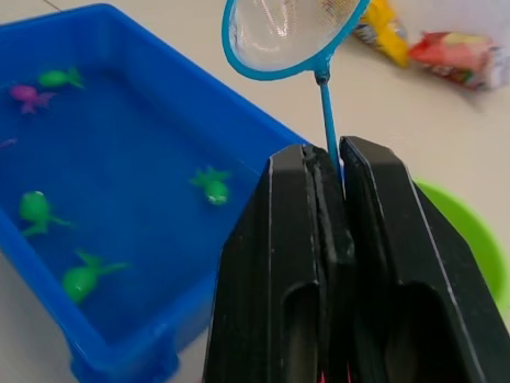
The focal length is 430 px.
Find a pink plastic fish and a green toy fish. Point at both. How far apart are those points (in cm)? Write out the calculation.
Pink plastic fish: at (23, 93), depth ≈ 37.1 cm
Green toy fish: at (216, 190), depth ≈ 33.9 cm
Gap in the image plane ≈ 19.2 cm
Depth gap = 37.1 − 33.9 = 3.2 cm
Distance = √(gap in the image plane² + depth gap²) = √(19.2² + 3.2²) = 19.5 cm
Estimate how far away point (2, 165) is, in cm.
31.6
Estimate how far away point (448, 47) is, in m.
0.578
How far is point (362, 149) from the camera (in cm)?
8.2
